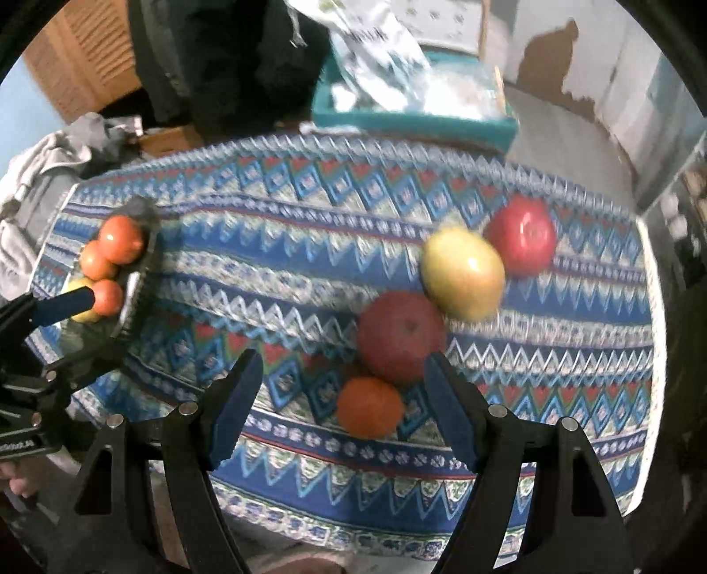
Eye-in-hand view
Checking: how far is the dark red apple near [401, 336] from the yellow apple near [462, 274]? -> 63 mm
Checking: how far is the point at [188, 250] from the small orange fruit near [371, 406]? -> 237 mm
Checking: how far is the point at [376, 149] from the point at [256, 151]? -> 146 mm
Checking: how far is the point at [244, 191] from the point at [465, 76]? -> 396 mm
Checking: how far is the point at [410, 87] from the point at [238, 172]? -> 329 mm
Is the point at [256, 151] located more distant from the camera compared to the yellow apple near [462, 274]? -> yes
